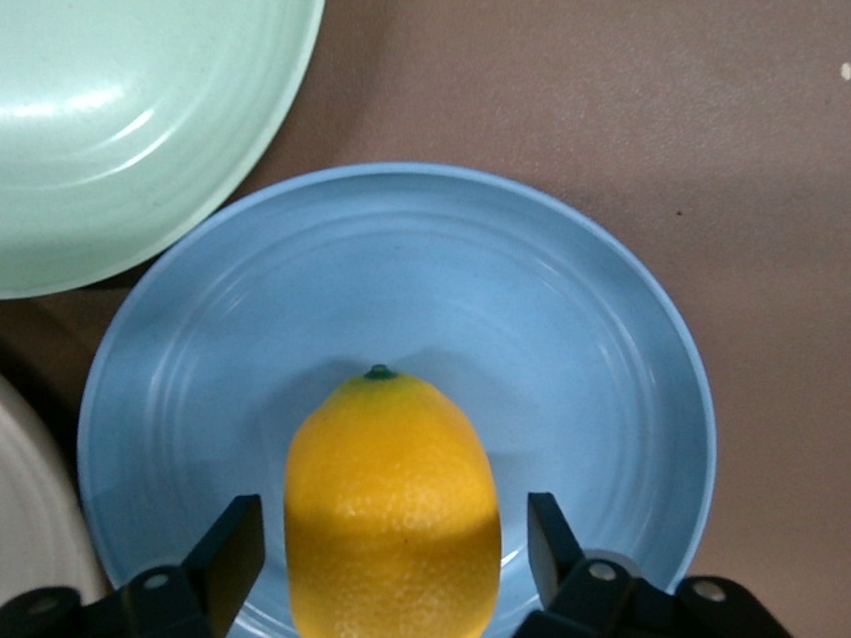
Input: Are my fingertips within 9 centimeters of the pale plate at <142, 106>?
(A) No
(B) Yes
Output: (A)
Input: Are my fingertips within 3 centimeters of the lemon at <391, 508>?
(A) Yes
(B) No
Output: (B)
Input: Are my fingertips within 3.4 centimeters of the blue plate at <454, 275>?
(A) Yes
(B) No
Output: (B)
